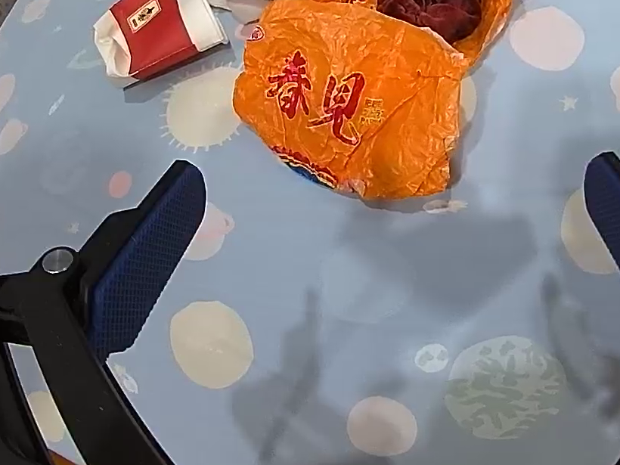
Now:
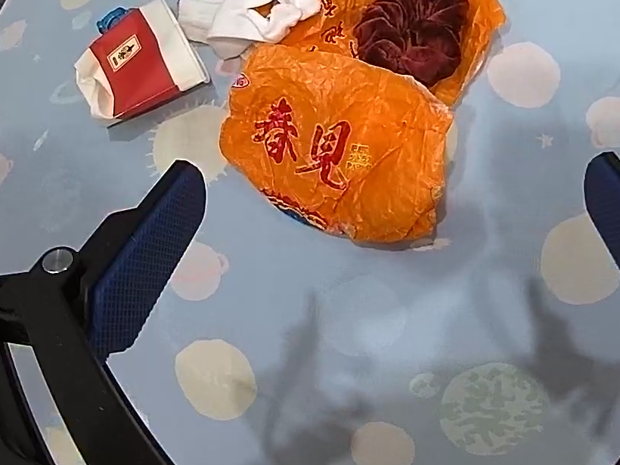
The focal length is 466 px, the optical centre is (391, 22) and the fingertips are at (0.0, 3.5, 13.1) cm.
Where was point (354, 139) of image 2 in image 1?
[368, 93]
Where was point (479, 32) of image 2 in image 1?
out of view
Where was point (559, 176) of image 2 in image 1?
[582, 139]
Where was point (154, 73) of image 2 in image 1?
[172, 33]
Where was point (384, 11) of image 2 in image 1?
out of view
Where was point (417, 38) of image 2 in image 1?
out of view
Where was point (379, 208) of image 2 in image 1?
[390, 162]
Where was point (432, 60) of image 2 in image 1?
[451, 16]
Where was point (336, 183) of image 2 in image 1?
[348, 138]
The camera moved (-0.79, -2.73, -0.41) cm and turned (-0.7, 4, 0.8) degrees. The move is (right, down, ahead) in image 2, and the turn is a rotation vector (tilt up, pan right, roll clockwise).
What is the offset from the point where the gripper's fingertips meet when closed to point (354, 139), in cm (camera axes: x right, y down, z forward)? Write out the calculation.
Match in image 1: (368, 93)
Lens distortion: small
Without the rotation = (368, 93) rotated by (0.7, -4, -0.8) degrees = (336, 88)
Shift in y = 88 − 139 = -51 px
Pixels from centre = 88 − 22 = 66 px
Depth = (focal length × move down − pixels from centre × move ahead) / shift = (466 × (-2.73) − 66 × (-0.41)) / (-51) = (-1272.18 − (-27.06)) / (-51) = -1245.12 / (-51) = 24.4 cm
Right of the camera ≈ -2.0 cm
Down from the camera ≈ 6.3 cm
From the fingertips = (right, down, depth) − fingertips = (-2.0, 6.3, 24.4) − (0.0, 3.5, 13.1) = (-2.0, 2.8, 11.3) cm
Would closing now pinch that exact spot? no
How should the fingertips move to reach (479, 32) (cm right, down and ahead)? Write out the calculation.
Match in image 1: out of view, so can't triangulate
Depth ≈ 28.2 cm
Right of the camera = (x − centre x) × depth / focal length = (479 − 391) × 28.2 / 466 = 5.3 cm
Down from the camera = (y − centre y) × depth / focal length = (32 − 22) × 28.2 / 466 = 0.6 cm
From the fingertips = (right, down, depth) − fingertips = (5.3, 0.6, 28.2) − (0.0, 3.5, 13.1) = (5.3, -2.9, 15.1) cm
Would closing now pinch that exact spot? no
